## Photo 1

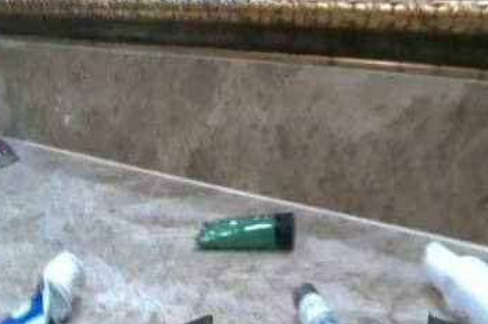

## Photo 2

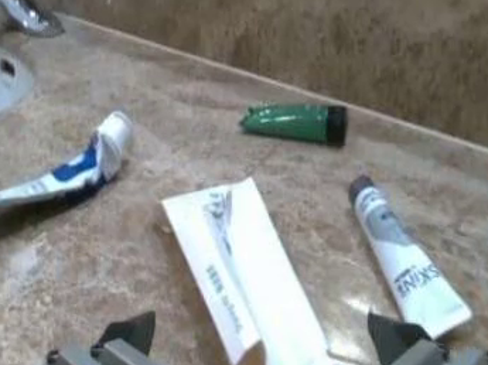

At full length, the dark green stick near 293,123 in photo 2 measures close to 0.099m.
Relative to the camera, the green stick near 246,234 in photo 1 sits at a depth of 0.447m.
